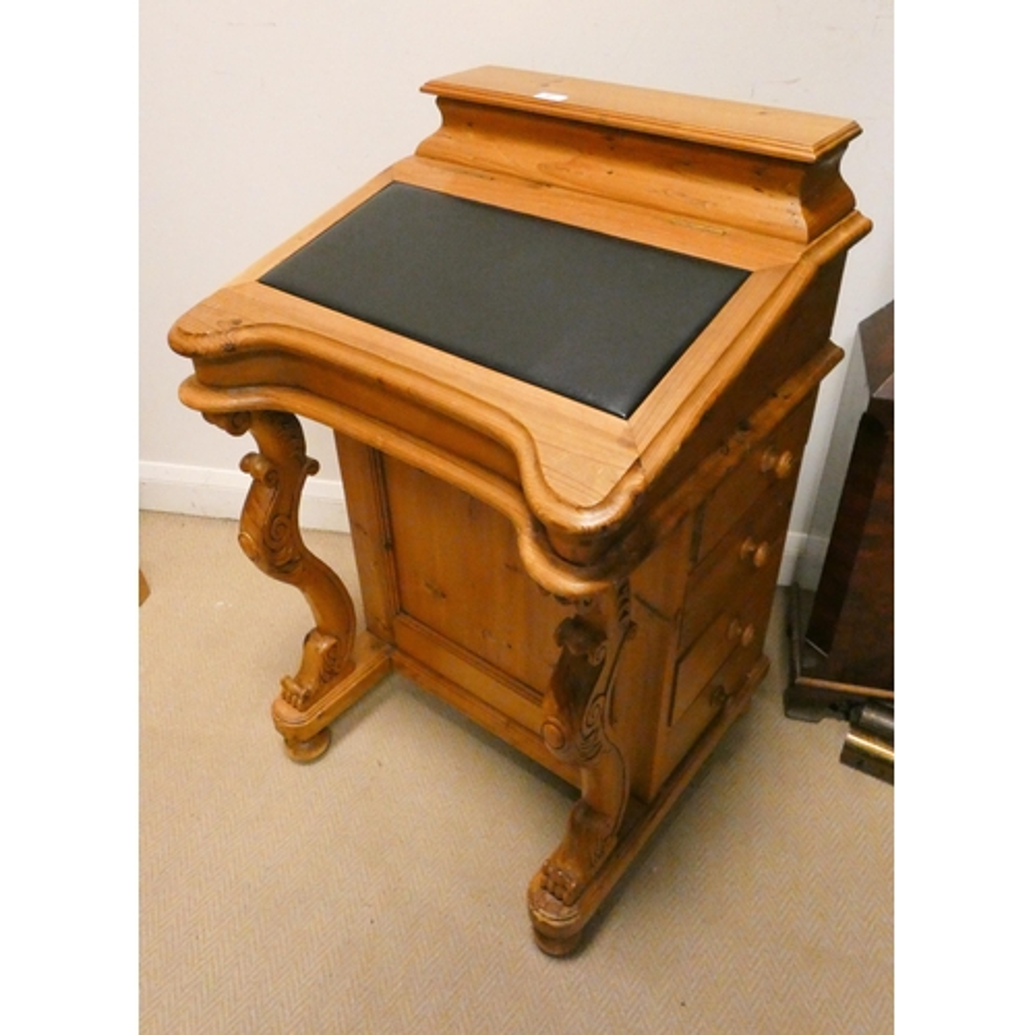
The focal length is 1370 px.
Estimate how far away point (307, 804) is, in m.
1.997
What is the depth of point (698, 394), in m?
1.374
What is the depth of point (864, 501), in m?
1.868
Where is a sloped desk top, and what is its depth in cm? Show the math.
Location: (512, 290)
Opposite edges: (301, 249), (702, 328)
Span in the image = sqrt((702 - 301)**2 + (328 - 249)**2) = 409 px
Physical span ~ 45.0 cm
Depth = focal length * physical span / span in the image = 1370 * 45.0 / 409 = 150.7 cm
